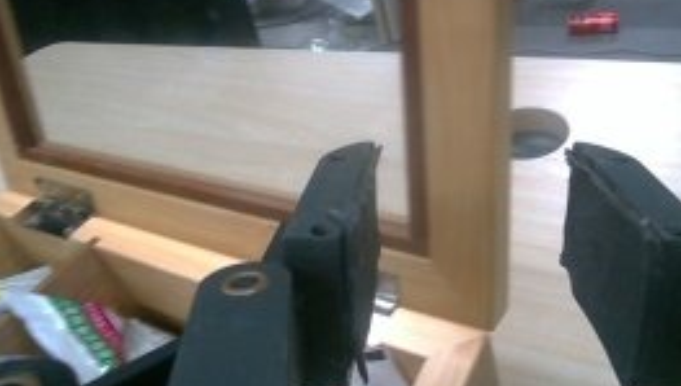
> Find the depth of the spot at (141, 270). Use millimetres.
209
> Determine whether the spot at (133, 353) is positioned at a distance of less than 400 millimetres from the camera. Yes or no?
Yes.
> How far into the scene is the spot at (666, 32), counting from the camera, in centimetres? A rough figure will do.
139
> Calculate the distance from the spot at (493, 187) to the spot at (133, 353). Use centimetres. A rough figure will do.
13
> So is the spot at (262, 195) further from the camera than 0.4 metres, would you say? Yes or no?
No.
